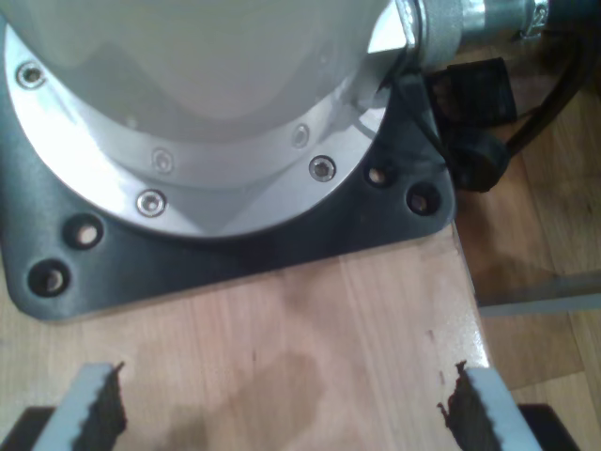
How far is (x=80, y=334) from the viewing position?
0.176 m

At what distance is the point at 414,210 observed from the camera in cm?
19.2

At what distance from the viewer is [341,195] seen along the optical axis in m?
0.188

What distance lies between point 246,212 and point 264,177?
0.012m

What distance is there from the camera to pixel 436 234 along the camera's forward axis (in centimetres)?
19.6

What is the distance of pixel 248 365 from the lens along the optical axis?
181mm

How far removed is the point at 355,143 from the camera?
0.181 metres

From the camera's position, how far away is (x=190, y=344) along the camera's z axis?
18.0cm

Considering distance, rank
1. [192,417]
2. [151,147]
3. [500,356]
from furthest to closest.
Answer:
[500,356] → [192,417] → [151,147]

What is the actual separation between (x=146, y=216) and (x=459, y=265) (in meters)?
0.104

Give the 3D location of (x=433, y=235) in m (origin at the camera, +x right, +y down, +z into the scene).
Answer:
(0.045, 0.002, 0.195)

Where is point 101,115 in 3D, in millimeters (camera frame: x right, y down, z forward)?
(-46, -26, 133)

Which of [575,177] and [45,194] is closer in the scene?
[45,194]

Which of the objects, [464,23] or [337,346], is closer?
[464,23]

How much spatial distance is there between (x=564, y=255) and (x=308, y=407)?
35.92 inches

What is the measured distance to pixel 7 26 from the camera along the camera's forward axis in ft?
0.573

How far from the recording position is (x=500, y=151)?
194 mm

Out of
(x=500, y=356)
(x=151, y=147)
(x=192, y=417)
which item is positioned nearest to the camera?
(x=151, y=147)

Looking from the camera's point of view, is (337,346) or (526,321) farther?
(526,321)

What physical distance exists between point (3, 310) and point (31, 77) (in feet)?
0.232

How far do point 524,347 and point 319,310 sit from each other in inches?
33.75

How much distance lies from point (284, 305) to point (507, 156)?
3.61 inches

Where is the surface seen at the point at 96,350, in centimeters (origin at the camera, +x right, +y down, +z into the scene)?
(-6.3, 3.7, 17.6)
